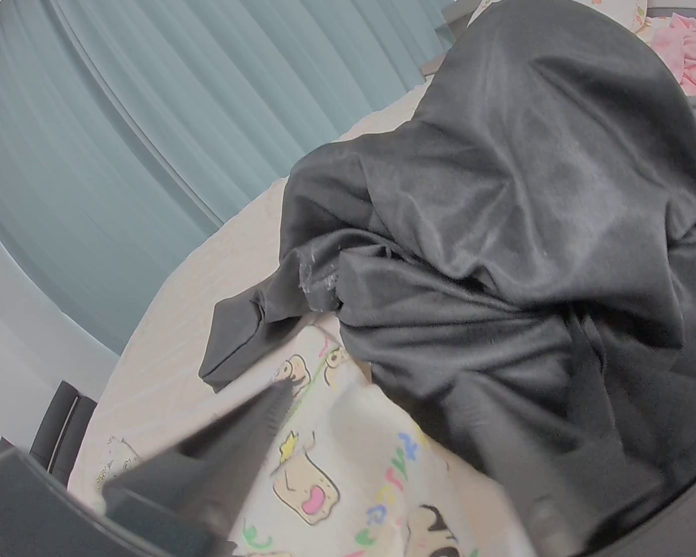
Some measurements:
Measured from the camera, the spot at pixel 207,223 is 132 cm away.
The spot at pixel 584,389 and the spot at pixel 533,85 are 10 cm apart.
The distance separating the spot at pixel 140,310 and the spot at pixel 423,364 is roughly 216 cm.
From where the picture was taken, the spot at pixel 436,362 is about 10 cm away.
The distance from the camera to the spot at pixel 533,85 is 5 cm.
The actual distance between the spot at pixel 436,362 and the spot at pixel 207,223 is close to 150 cm.
